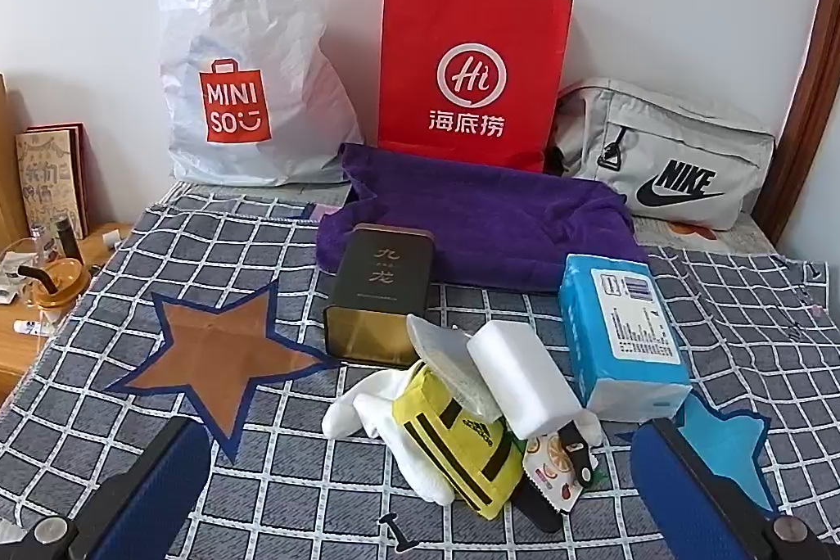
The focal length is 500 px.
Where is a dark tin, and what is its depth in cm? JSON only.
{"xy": [381, 295], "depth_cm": 39.6}
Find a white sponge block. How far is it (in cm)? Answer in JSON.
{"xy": [525, 377], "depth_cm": 31.6}
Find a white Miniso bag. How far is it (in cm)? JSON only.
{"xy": [250, 62], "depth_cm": 49.1}
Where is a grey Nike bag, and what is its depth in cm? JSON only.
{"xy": [668, 160], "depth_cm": 62.0}
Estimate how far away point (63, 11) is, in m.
0.601
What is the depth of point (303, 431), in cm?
35.5
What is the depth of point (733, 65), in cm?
66.5
